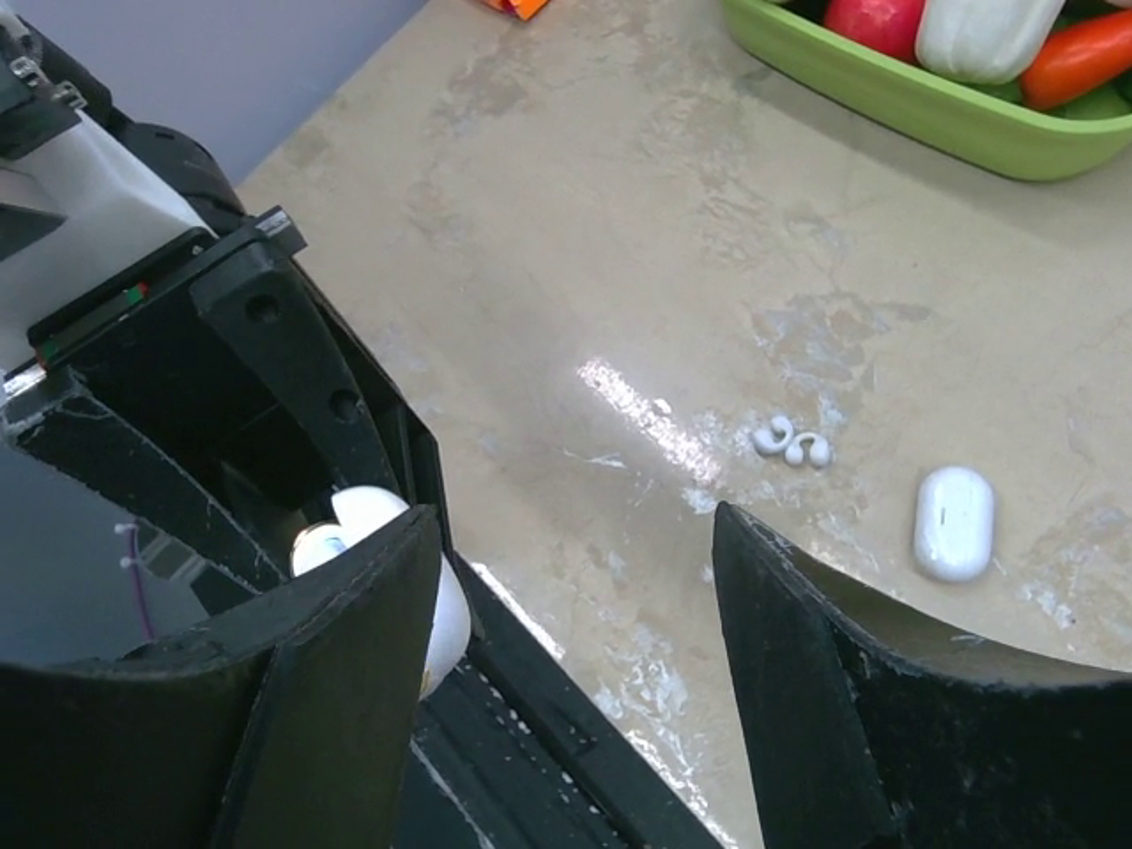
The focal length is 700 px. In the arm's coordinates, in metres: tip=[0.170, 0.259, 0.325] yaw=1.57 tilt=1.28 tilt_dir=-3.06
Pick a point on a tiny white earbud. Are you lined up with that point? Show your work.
Tiny white earbud: pixel (772, 441)
Going straight down, the gripper lands at: (711, 653)
Error right in the image ≈ 0.049 m
Error up in the image ≈ 0.128 m
Image right, in the arm's axes = (cos(yaw), sin(yaw)) = (cos(1.57), sin(1.57)) = (0.001, 1.000)
Image up, in the arm's axes = (-sin(yaw), cos(yaw)) = (-1.000, 0.001)
Move = error right · image right + error up · image up = 0.049 · (0.001, 1.000) + 0.128 · (-1.000, 0.001) = (-0.128, 0.049) m
Goal = tip + move = (0.170, 0.259) + (-0.128, 0.049) = (0.042, 0.308) m
Length of the move = √((-0.128)² + 0.049²) = 0.137 m
Lined up (within 0.02 m)? 0.137 ≥ 0.02, so no
